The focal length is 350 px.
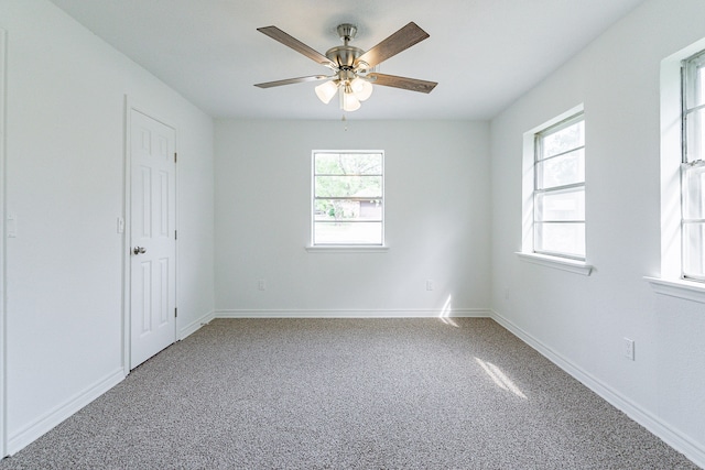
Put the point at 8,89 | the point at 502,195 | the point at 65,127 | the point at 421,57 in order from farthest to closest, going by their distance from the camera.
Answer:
the point at 502,195 → the point at 421,57 → the point at 65,127 → the point at 8,89

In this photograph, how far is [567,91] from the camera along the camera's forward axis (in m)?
2.74

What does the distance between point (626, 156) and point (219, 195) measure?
13.1ft

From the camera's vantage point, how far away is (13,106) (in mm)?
1812

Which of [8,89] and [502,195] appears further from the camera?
[502,195]

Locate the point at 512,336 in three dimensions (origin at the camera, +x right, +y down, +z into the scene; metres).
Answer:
(1.67, 1.05, 3.63)

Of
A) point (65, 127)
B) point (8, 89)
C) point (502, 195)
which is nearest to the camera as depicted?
point (8, 89)

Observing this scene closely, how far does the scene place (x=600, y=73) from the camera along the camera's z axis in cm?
237

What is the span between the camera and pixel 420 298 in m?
4.37

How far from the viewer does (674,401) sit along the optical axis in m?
1.83

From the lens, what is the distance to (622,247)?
2.19 metres

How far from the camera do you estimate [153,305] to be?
3.09 m

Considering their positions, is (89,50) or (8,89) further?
(89,50)

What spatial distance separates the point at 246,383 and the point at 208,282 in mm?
1985

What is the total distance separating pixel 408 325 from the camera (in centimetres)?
404

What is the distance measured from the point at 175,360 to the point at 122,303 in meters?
0.68

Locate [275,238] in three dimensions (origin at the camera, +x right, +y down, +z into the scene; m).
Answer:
(-0.95, 0.04, 4.35)

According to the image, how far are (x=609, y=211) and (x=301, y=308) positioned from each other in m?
3.30

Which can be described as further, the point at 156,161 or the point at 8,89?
the point at 156,161

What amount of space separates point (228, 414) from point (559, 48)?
133 inches

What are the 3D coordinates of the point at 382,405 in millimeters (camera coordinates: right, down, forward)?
(195, 1099, 2250)

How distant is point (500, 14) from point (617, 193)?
1.35 m

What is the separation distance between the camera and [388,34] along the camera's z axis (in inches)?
92.9
